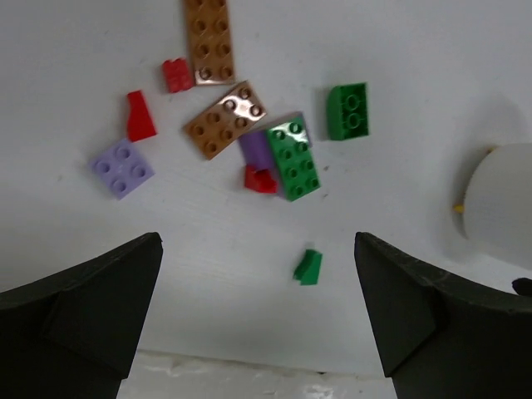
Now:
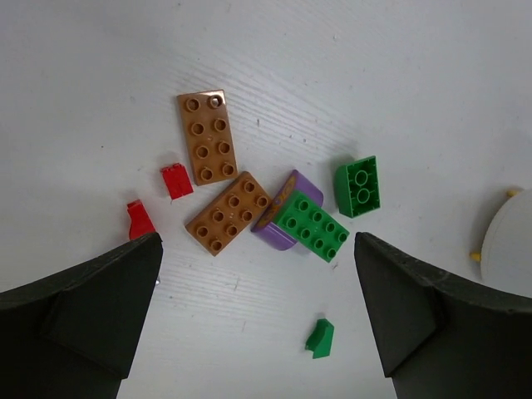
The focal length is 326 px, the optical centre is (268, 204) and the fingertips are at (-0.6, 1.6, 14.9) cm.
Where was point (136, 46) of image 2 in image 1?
out of view
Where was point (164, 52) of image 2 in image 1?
out of view
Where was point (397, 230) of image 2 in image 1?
[385, 164]
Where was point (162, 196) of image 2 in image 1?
[162, 89]
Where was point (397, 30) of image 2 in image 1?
out of view
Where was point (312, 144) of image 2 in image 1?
[308, 57]
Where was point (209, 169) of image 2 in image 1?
[208, 70]
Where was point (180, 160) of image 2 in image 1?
[181, 55]
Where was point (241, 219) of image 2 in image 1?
[236, 126]
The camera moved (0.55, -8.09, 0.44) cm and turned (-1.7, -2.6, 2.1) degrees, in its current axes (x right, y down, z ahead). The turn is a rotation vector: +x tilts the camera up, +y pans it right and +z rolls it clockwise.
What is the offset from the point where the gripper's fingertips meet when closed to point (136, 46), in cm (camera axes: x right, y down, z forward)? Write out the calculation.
Same point in image 1: out of view, so can't triangulate
Depth ≈ 20.6 cm
Right of the camera = (x - centre x) · depth / focal length = (136 - 268) · 20.6 / 326 = -8.3 cm
Down from the camera = (y - centre y) · depth / focal length = (46 - 204) · 20.6 / 326 = -10.0 cm
Offset = (right, down, depth) - fingertips = (-8.3, -10.0, 20.6) - (-0.6, 1.6, 14.9) = (-7.7, -11.6, 5.7) cm
Between the fingers? no
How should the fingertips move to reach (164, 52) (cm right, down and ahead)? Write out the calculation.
Same point in image 1: out of view, so can't triangulate
Depth ≈ 21.3 cm
Right of the camera = (x - centre x) · depth / focal length = (164 - 268) · 21.3 / 326 = -6.8 cm
Down from the camera = (y - centre y) · depth / focal length = (52 - 204) · 21.3 / 326 = -9.9 cm
Offset = (right, down, depth) - fingertips = (-6.8, -9.9, 21.3) - (-0.6, 1.6, 14.9) = (-6.2, -11.5, 6.4) cm
Between the fingers? no
